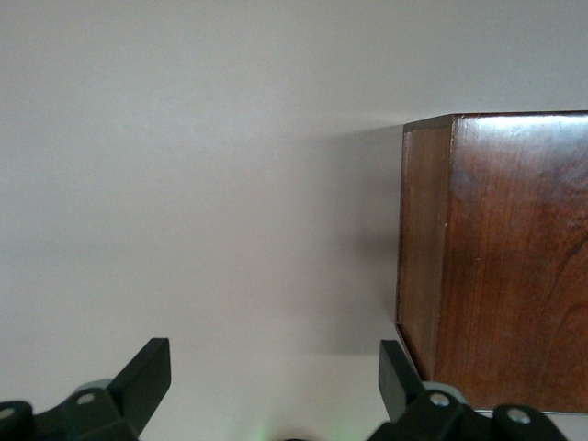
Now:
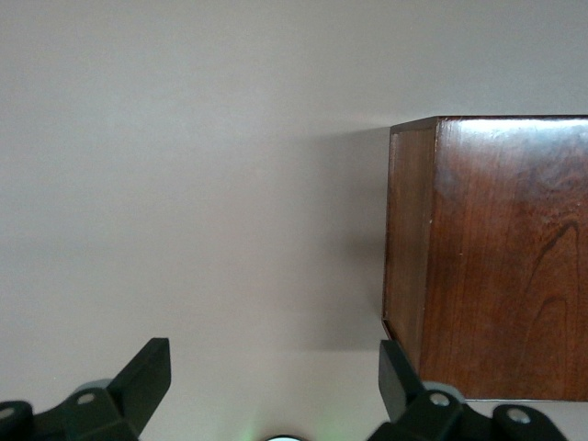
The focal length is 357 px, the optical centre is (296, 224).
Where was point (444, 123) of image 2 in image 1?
[460, 121]
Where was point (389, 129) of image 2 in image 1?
[402, 127]
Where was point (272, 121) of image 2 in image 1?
[281, 120]
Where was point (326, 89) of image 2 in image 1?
[337, 87]
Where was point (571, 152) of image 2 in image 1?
out of view
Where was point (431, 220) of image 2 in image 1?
[446, 224]
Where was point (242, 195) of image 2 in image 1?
[251, 196]
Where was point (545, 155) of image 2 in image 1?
[570, 154]
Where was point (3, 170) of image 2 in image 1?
[14, 172]
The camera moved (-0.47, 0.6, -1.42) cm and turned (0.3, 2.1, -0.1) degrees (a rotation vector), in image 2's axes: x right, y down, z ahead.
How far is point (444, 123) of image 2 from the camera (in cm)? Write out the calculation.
In image 1: (460, 121)
Lens distortion: small
With the camera's turn undone = (460, 121) rotated by (-0.3, -2.1, 0.1) degrees = (444, 125)
Shift in y = 125 - 123 = 2 px, too small to triangulate
Estimated depth ~ 37.7 cm
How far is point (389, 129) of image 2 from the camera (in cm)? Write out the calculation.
In image 1: (402, 127)
Lens distortion: small
With the camera's turn undone = (402, 127) rotated by (-0.3, -2.1, 0.1) degrees = (388, 130)
Shift in x = 388 - 389 = -1 px, too small to triangulate
Estimated depth ~ 58.4 cm
